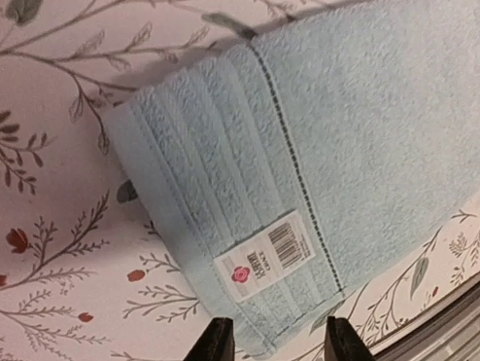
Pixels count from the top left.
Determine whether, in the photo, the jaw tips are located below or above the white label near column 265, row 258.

The jaw tips appear below the white label near column 265, row 258 in the photo.

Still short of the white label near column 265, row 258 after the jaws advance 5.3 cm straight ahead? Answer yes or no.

Yes

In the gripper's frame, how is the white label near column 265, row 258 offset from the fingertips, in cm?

Move 0.7 cm to the left, 2.9 cm down and 6.8 cm forward.

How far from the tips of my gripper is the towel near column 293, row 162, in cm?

Something like 9.0 cm.

